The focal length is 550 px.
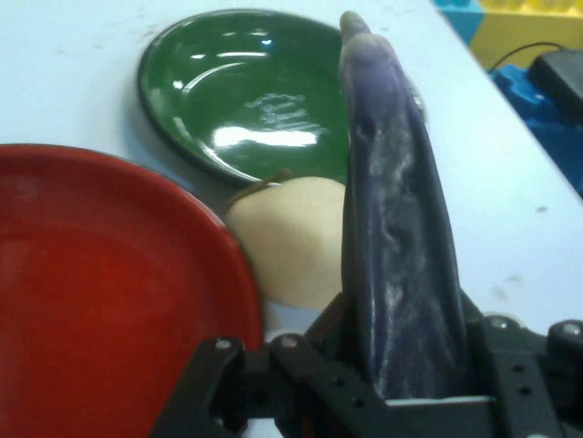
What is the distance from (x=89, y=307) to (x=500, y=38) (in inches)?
51.35

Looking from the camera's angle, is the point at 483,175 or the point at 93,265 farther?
the point at 483,175

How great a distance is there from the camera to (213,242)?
313 millimetres

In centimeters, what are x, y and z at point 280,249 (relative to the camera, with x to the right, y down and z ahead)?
(-0.7, 1.7, 29.9)

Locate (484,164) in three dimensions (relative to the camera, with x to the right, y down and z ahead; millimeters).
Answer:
(162, -45, 468)

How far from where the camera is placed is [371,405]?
10.0cm

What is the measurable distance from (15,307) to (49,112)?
0.528ft

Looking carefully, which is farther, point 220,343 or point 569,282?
point 569,282

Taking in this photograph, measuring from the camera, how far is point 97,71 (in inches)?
17.12

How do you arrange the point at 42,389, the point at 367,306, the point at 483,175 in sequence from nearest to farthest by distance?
the point at 367,306
the point at 42,389
the point at 483,175

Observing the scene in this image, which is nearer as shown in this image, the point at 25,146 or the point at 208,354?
the point at 208,354

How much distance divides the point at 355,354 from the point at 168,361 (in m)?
0.164

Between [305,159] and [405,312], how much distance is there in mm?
280

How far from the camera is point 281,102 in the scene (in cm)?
45.9

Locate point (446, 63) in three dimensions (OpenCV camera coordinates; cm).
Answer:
(15.8, -15.8, 56.7)

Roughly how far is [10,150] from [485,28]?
49.10 inches

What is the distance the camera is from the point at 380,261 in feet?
0.522

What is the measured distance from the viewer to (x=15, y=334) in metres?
0.283

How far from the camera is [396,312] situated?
15.2 cm

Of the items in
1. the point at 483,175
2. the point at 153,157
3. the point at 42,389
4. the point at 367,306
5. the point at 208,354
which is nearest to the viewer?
the point at 208,354

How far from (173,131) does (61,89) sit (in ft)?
0.343

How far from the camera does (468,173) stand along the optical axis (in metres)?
0.456

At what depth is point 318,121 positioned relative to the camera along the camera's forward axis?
0.454m
